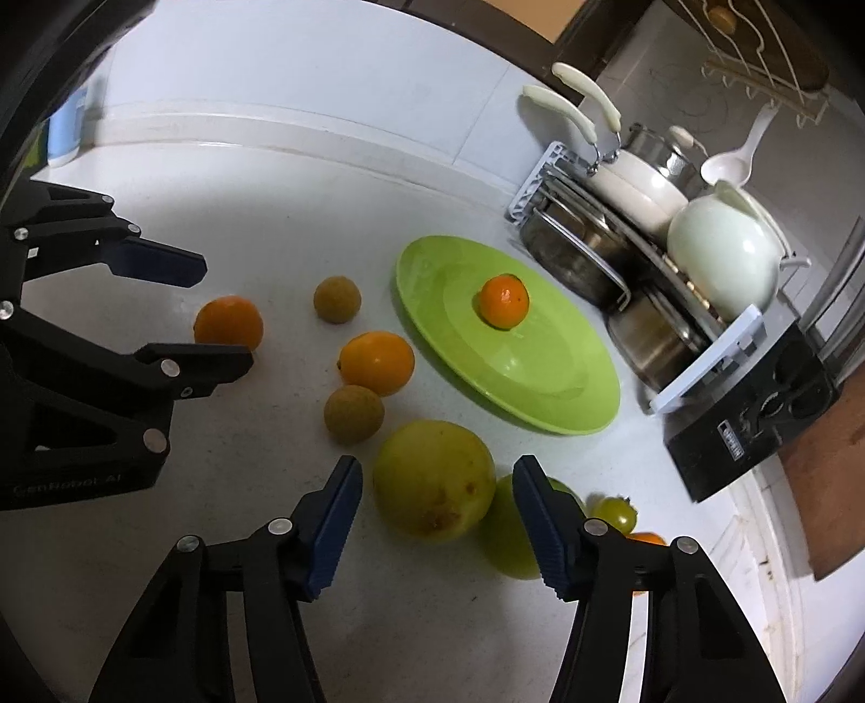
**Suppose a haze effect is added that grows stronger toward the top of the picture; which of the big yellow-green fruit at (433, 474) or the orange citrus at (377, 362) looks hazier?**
the orange citrus

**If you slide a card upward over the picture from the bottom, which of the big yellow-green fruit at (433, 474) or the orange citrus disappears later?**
the orange citrus

